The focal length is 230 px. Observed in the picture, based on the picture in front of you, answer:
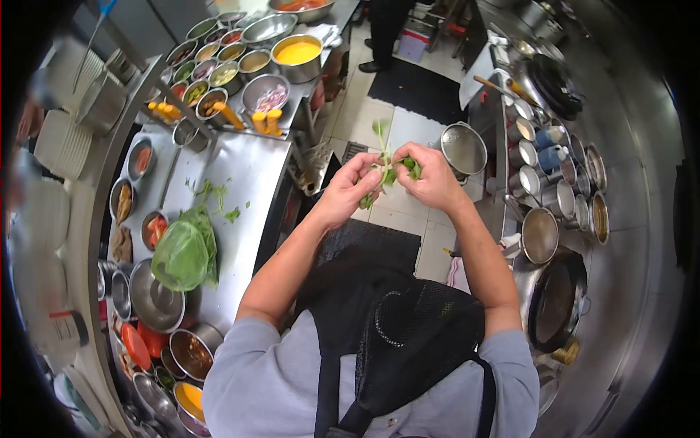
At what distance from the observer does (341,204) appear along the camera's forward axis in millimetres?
347

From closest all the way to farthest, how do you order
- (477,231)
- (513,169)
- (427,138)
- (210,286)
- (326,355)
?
(326,355), (477,231), (210,286), (513,169), (427,138)

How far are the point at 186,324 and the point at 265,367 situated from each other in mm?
613

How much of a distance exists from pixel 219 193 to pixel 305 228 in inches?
16.92

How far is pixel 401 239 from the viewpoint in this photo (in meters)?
1.519

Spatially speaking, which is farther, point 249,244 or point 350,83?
point 350,83

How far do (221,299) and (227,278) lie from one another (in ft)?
0.241

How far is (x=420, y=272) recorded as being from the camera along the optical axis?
1413mm

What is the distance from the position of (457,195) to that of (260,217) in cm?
52.0

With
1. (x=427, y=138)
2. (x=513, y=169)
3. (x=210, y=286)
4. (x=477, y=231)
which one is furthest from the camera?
(x=427, y=138)

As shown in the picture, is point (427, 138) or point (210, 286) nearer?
point (210, 286)

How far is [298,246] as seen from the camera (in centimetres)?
35.2

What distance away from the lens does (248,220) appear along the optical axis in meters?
0.617

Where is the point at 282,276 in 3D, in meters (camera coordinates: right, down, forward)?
(-0.108, 0.095, 0.340)

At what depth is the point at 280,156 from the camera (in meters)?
0.648

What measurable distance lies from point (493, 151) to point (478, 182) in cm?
80.7

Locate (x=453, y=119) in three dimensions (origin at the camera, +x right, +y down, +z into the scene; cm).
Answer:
(88.9, -83.9, 164.8)

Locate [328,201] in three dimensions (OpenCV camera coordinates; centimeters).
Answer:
(-3.4, -2.5, 35.0)

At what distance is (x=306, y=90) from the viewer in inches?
27.07

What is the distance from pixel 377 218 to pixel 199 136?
1.208 m

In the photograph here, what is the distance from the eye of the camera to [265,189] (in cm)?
62.9

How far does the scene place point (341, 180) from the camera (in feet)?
1.140
